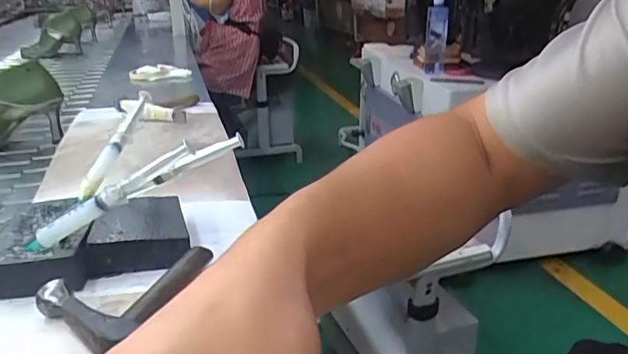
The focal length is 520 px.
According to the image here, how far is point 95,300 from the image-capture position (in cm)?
43.2

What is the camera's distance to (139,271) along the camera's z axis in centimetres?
47.3

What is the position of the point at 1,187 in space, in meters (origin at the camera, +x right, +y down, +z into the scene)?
(-0.480, 0.016, 0.803)

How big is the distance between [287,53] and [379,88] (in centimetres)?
76.8

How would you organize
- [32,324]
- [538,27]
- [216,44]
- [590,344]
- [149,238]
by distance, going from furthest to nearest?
[216,44] → [538,27] → [590,344] → [149,238] → [32,324]

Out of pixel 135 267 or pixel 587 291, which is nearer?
pixel 135 267

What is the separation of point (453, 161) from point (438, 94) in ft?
4.34

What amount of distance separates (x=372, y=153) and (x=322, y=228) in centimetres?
9.7

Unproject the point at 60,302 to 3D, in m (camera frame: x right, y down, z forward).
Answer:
(-0.195, 0.097, 0.403)

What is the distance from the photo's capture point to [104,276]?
467 millimetres

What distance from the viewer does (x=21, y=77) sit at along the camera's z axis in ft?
2.92

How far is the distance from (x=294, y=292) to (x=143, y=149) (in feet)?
1.90

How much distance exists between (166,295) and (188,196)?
0.22 metres

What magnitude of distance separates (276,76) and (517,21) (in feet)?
4.55

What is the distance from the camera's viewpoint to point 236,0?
236.7 centimetres

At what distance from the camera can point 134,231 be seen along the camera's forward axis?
1.552 feet

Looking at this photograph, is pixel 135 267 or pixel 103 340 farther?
pixel 135 267

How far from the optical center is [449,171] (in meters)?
0.37

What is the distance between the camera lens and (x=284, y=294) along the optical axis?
0.673 feet

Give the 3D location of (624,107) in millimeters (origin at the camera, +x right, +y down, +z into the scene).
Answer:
(186, -42, 313)

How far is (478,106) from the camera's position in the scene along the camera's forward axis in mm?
385

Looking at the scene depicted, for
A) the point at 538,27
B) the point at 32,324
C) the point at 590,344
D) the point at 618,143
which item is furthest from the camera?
the point at 538,27
